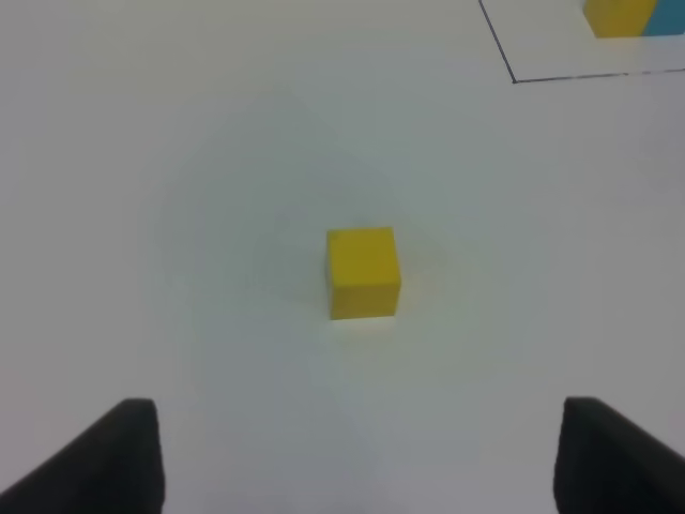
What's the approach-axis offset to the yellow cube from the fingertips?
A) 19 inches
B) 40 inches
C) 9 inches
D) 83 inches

C

